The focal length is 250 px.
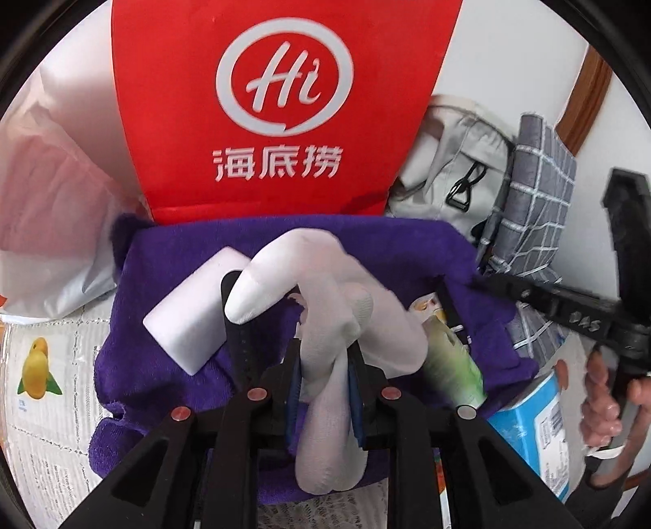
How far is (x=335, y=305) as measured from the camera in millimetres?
116

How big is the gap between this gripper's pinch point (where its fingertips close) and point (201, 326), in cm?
7.1

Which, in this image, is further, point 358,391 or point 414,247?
point 414,247

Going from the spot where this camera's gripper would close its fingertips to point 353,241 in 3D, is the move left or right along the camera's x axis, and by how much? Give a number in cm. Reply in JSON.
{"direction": "right", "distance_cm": 3.1}

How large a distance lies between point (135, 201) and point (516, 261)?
0.424m

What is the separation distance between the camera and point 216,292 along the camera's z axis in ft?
0.459

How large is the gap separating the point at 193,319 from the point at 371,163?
0.176 metres

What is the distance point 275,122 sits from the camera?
139mm

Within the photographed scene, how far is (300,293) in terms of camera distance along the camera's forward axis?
12.5 centimetres

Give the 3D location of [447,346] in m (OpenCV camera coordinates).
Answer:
(0.090, 0.045, 0.160)

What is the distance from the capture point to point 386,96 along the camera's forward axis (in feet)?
0.447

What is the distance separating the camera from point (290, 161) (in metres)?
0.168

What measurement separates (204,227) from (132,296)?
0.270 ft

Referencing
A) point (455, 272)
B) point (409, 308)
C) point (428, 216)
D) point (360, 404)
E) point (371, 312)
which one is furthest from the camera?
point (428, 216)

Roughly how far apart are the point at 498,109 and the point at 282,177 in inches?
15.50

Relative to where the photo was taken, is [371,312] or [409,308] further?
[409,308]

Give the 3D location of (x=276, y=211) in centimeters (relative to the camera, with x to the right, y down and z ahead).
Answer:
(-3.9, -6.1, 20.7)

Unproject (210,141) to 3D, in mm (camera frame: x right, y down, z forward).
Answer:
(-75, -96, 137)

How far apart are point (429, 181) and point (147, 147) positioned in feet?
0.867

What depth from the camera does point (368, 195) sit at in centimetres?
21.7

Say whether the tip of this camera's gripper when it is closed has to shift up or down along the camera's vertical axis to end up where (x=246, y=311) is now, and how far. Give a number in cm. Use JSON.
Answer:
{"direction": "up", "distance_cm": 2.0}

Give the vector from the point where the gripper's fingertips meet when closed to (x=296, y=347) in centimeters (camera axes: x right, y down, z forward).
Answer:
(-1.1, -0.7, -2.4)

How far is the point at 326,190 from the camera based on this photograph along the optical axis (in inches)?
7.90

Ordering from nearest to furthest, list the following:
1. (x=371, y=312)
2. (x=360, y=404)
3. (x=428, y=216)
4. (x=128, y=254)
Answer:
(x=360, y=404) → (x=371, y=312) → (x=128, y=254) → (x=428, y=216)

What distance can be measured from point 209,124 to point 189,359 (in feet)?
0.501

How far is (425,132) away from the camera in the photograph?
0.208 m

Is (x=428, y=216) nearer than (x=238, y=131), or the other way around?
(x=238, y=131)
